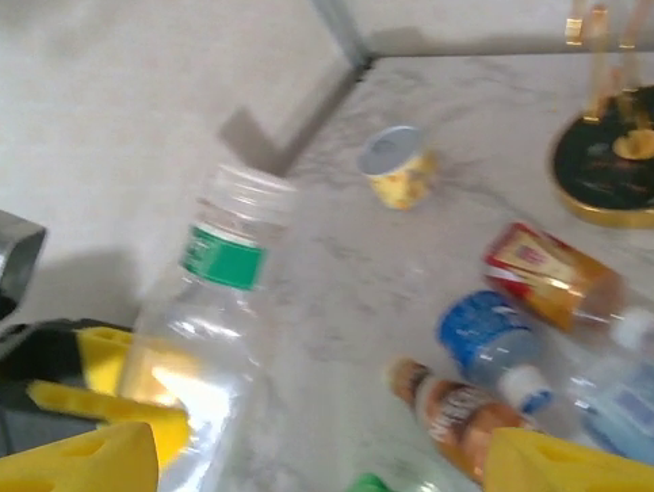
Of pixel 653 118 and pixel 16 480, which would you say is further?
pixel 653 118

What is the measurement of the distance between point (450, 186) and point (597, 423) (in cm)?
31.9

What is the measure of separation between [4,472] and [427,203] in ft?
1.810

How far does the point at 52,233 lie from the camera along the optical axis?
0.657 meters

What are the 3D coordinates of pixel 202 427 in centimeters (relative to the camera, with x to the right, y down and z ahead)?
(-5.2, 7.5, 22.0)

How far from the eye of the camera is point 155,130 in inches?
28.10

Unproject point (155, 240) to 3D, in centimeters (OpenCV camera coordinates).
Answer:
(-24.4, -0.8, 75.1)

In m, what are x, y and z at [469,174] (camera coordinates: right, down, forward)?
(0.156, -0.079, 0.588)

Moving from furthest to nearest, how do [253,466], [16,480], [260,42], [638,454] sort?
[260,42]
[253,466]
[638,454]
[16,480]

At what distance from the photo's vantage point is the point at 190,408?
0.723 ft

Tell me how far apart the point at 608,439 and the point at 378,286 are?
10.80 inches

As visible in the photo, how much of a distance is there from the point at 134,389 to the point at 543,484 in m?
0.193

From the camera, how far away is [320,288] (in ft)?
1.980

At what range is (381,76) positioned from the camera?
2.669ft

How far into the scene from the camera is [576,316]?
0.381 m

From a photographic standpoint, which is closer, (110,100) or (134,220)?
(110,100)

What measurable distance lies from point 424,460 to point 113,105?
0.552 m

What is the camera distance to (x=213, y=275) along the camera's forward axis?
0.223 m

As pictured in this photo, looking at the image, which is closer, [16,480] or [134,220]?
[16,480]

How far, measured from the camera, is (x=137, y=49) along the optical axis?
2.206ft

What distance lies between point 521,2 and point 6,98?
1.985ft

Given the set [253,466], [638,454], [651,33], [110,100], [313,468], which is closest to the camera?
[638,454]

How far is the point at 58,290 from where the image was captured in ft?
2.230
